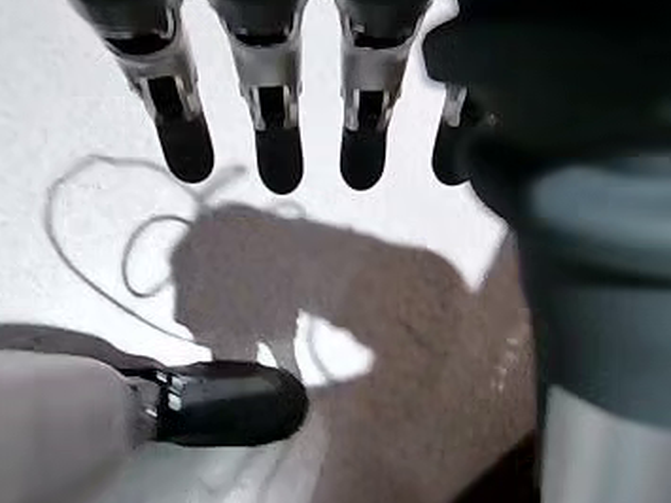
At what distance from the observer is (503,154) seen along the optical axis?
0.069 m

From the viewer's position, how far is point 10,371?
0.691 ft

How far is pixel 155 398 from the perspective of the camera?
16.72 inches

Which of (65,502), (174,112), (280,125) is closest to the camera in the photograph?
(174,112)

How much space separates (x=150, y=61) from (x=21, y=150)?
1.400 feet

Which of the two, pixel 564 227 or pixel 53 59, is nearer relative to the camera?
pixel 564 227

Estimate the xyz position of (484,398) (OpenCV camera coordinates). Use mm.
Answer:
(131, 130, 520)

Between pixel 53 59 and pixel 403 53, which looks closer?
pixel 403 53

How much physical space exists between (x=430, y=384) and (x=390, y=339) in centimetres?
5.3

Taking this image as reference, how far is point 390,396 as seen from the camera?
50.9 cm

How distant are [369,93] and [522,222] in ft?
0.370

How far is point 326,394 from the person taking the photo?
502 millimetres

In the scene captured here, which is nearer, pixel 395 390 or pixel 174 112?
pixel 174 112

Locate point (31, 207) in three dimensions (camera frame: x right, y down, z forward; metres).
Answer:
(-0.256, -0.037, 0.491)

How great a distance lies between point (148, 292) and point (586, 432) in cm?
46.2

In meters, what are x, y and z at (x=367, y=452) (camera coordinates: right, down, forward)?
(0.028, 0.174, 0.496)

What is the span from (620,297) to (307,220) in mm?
472

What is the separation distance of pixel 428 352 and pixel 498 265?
0.332ft

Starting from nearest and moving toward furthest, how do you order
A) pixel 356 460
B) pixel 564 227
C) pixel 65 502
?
pixel 564 227 → pixel 65 502 → pixel 356 460

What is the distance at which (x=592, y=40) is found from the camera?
5.6 cm

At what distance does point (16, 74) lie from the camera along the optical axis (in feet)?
1.682

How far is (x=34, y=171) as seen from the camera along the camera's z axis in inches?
19.61

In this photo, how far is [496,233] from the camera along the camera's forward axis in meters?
0.552
